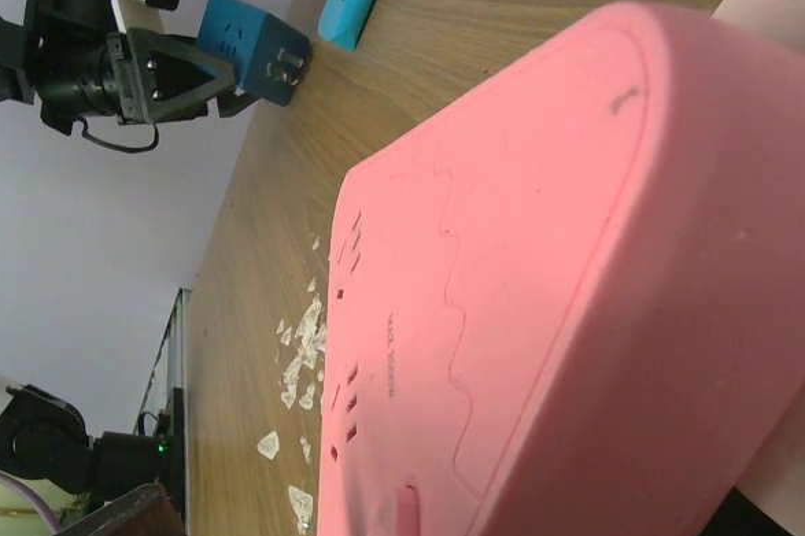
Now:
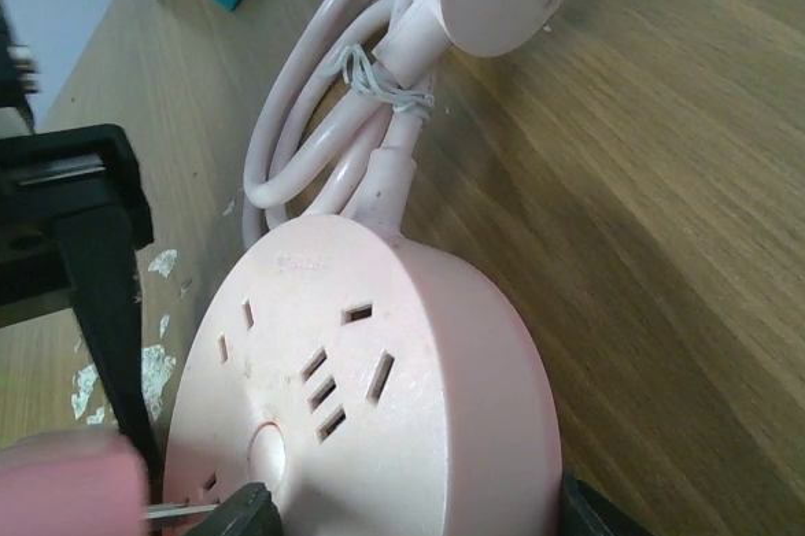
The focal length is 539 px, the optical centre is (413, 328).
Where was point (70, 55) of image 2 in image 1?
[223, 181]
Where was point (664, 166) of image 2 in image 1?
out of view
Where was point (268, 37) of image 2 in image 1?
[392, 40]
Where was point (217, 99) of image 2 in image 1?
[358, 109]
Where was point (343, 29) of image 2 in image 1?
out of view
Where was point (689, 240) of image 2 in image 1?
out of view
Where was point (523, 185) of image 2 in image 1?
out of view
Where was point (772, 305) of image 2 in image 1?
out of view
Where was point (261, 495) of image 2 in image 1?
on the gripper
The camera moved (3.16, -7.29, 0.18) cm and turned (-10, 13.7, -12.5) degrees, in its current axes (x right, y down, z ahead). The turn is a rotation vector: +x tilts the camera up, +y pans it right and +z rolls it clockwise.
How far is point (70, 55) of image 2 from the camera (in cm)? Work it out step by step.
Same point in image 1: (223, 181)
Lens distortion: small
Without the rotation = (223, 181) rotated by (10, -13.7, 12.5) degrees = (97, -15)
Parallax in y = -15 - 55 = -70 px
Pixels from centre = -15 - 328 = -343 px
Depth = (focal length * move down - pixels from centre * move ahead) / parallax = (539 * (-7.29) - (-343) * 0.18) / (-70) = (-3929.31 - (-61.74)) / (-70) = -3867.57 / (-70) = 55.3 cm
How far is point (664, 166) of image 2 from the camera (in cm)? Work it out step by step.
Same point in image 1: out of view, so can't triangulate
Depth ~ 10.7 cm
